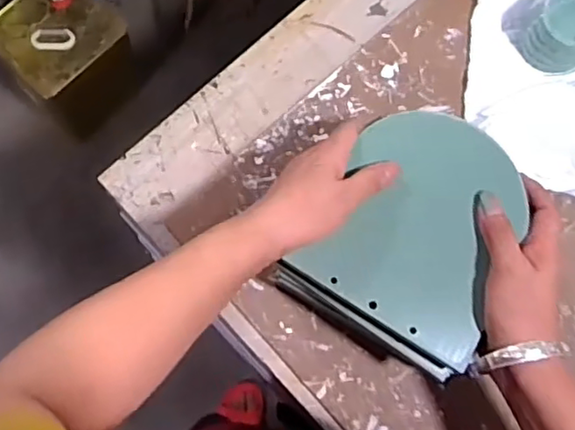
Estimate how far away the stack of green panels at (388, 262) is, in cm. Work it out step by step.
Opposite edges: (482, 131), (361, 332)
True span ≈ 18.1 cm
Span in the image = √((482 − 361)² + (332 − 131)²) = 235 px
Focal length ≈ 610 px
Distance from the camera = focal length × true span ÷ span in the image = 610 × 18.1 ÷ 235 = 47.0 cm
